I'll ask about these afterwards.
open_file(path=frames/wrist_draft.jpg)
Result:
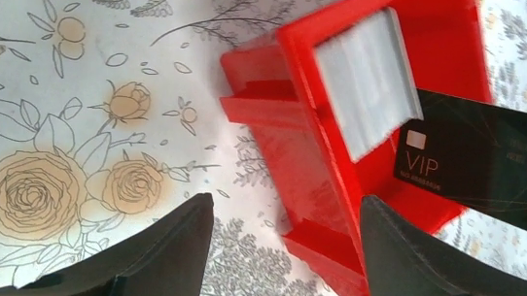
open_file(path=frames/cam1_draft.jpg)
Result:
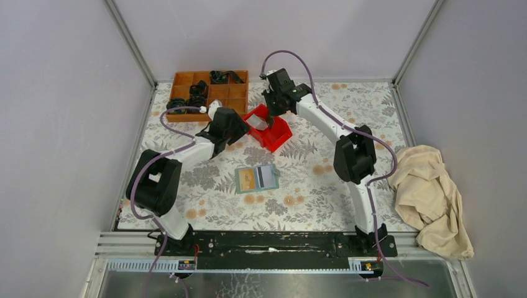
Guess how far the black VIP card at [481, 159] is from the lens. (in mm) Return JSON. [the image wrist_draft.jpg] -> {"value_mm": 198}
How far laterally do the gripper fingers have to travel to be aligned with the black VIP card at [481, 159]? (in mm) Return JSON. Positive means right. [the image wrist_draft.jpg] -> {"right_mm": 92}
